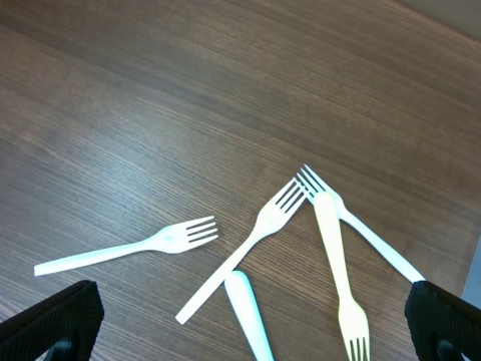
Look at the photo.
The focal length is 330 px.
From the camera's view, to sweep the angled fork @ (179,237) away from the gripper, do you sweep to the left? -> yes
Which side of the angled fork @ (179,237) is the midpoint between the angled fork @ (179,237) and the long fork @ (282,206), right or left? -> right
